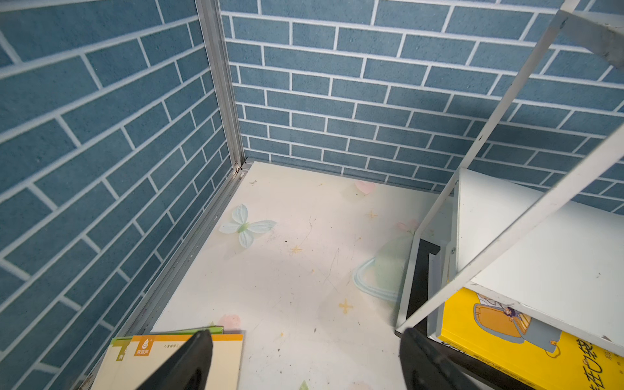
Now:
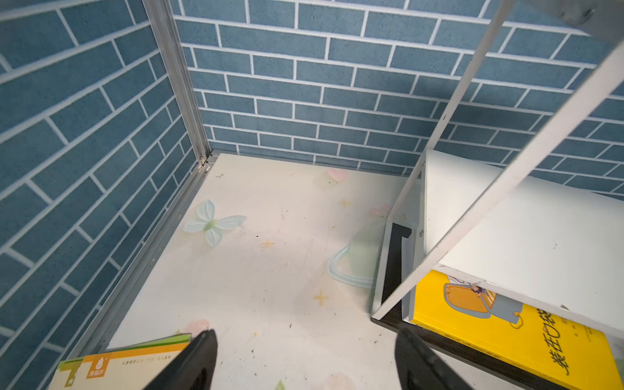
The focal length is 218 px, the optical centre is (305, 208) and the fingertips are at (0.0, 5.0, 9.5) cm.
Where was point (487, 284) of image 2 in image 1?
[521, 306]
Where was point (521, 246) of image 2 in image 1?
[560, 272]
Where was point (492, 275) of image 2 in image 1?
[528, 298]
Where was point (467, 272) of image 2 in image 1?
[500, 293]
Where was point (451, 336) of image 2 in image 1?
[480, 357]
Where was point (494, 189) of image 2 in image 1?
[533, 214]
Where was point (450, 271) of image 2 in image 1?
[482, 290]
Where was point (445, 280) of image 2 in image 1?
[475, 300]
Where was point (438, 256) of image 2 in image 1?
[470, 274]
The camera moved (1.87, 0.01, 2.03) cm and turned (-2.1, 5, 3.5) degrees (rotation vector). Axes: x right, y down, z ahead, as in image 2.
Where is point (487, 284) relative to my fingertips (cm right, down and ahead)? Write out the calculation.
Same point in image 1: (521, 306)
Lens distortion: small
Corrected for the turn = (521, 306) rotated by (2.1, -5, -3.5) degrees = (488, 278)
Shift in y = 278 − 284 = -6 px, too small to triangulate
Depth ≈ 20.3 cm
Right of the camera ≈ 17.0 cm
Down from the camera ≈ 6.6 cm
Offset = (right, down, depth) − fingertips = (17.0, 6.6, 20.3) − (0.0, 5.0, 9.5) = (17.0, 1.6, 10.8) cm
Between the fingers? no
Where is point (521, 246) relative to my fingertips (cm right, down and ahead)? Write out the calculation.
Same point in image 1: (560, 272)
Lens distortion: small
Corrected for the turn = (560, 272) rotated by (2.1, -5, -3.5) degrees = (520, 245)
Shift in x = 520 − 521 = -1 px, too small to triangulate
Depth ≈ 23.1 cm
Right of the camera ≈ 23.0 cm
Down from the camera ≈ 3.7 cm
Offset = (right, down, depth) − fingertips = (23.0, 3.7, 23.1) − (0.0, 5.0, 9.5) = (23.0, -1.3, 13.6) cm
Between the fingers? no
